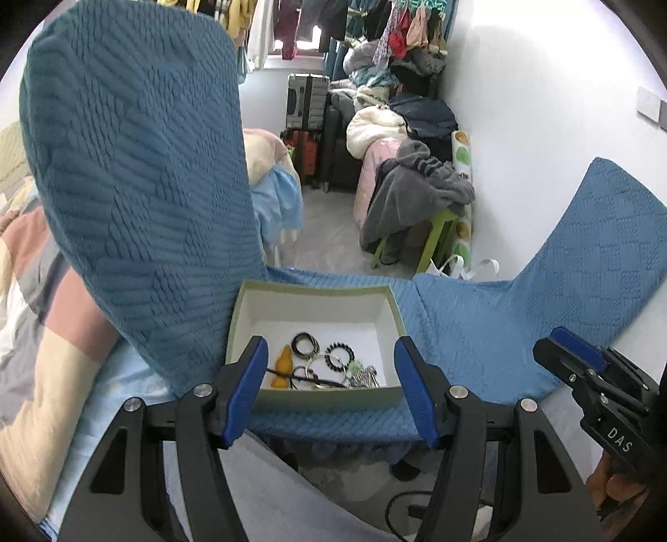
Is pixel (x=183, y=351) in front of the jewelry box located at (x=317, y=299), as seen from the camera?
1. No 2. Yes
2
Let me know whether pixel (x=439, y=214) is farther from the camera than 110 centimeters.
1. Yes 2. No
2
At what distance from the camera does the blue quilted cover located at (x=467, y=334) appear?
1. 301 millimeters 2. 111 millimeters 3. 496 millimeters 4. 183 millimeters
3
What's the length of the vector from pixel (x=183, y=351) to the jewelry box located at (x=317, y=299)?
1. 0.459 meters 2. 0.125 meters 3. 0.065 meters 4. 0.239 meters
4
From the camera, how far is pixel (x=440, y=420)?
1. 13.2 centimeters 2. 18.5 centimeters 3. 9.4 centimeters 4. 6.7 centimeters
4
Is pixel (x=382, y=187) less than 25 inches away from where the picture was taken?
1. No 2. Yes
1
